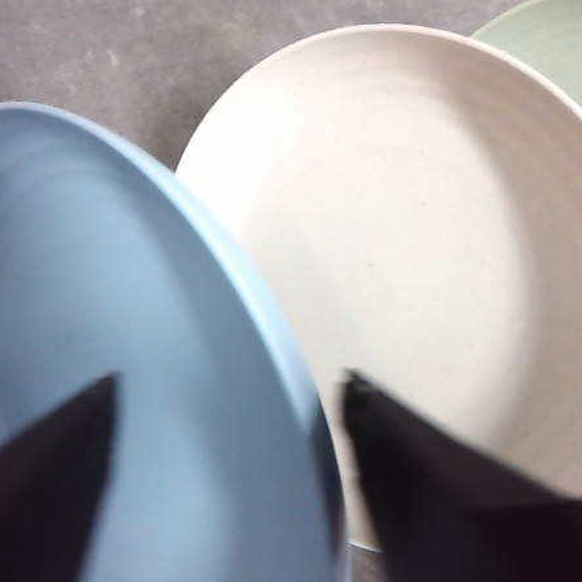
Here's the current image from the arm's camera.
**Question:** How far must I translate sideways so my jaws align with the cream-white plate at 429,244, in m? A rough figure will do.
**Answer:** Right: 0.08 m

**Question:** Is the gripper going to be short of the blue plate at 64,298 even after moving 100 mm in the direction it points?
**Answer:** No

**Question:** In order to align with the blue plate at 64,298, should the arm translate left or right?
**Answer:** Left

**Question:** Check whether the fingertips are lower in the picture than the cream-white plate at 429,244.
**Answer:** Yes

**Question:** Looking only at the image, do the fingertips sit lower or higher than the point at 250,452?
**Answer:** Higher

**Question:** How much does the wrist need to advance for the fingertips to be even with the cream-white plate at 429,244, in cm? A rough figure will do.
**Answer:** ~10 cm

